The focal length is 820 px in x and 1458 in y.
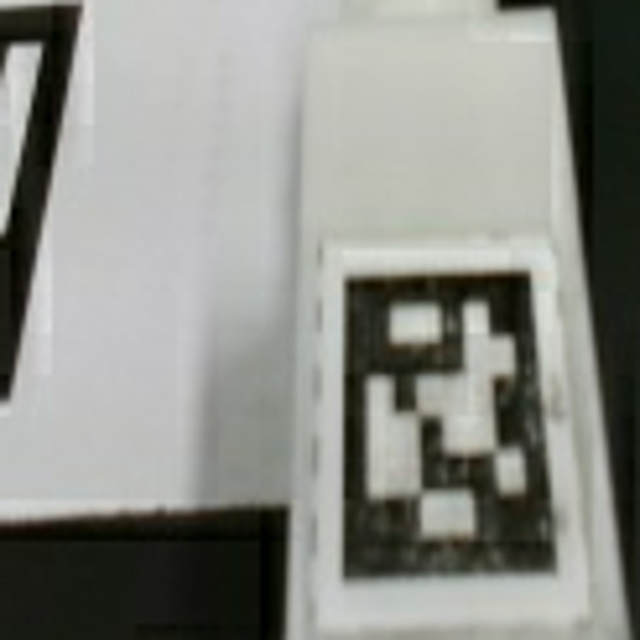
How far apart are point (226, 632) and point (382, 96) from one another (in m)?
0.045

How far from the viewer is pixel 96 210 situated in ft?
0.450

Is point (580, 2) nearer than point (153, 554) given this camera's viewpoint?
No

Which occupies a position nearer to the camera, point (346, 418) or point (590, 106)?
point (346, 418)

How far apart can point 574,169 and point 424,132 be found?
4.5cm

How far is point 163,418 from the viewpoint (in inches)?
4.80

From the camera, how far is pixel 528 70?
9.3 cm

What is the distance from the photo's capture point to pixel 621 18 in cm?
13.6

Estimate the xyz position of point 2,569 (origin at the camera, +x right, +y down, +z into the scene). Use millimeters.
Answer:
(-43, 19, 117)

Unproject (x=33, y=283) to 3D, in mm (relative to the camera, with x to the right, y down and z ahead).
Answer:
(-45, -3, 134)

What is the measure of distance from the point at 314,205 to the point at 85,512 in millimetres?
48

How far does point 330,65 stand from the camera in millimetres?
97

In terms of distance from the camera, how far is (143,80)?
0.146 meters

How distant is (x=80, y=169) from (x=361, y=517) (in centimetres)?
8.4

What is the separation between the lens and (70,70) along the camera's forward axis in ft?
0.489

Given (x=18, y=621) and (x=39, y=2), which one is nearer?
(x=18, y=621)

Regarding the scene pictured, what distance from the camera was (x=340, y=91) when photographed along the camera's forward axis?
95mm

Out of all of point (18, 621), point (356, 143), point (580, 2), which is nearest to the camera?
point (356, 143)

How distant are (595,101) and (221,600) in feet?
0.242

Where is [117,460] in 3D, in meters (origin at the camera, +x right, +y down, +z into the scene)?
(-0.029, 0.011, 0.121)

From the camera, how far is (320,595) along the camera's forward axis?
71 mm

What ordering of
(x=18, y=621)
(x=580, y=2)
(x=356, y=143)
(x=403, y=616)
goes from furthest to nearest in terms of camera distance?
(x=580, y=2) → (x=18, y=621) → (x=356, y=143) → (x=403, y=616)

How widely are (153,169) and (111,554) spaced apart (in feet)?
0.129
